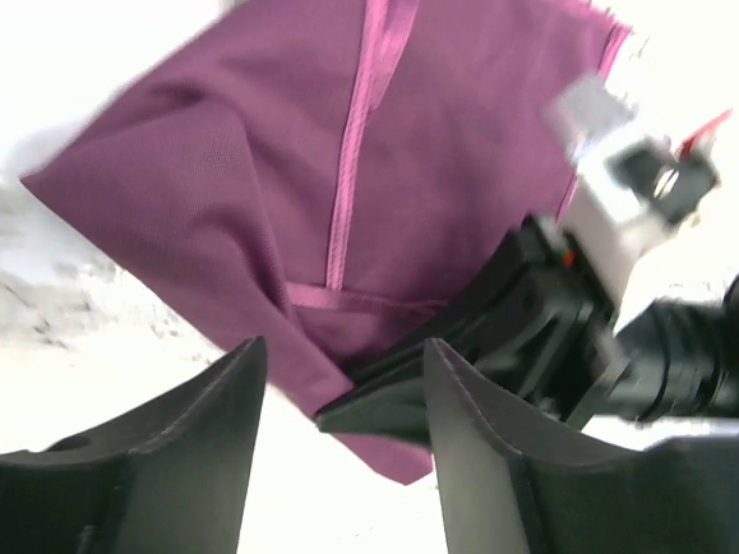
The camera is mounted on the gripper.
Question: Which of the spot at (688,70) and the spot at (393,174) is at the front, depth-wise?
Answer: the spot at (393,174)

Question: Which is the far one, the spot at (319,7) or the spot at (659,1)?
Answer: The spot at (659,1) is further.

Question: Please tell me the depth of the spot at (258,379) as seen from the camera. Measure in mm.
Answer: Approximately 128 mm.

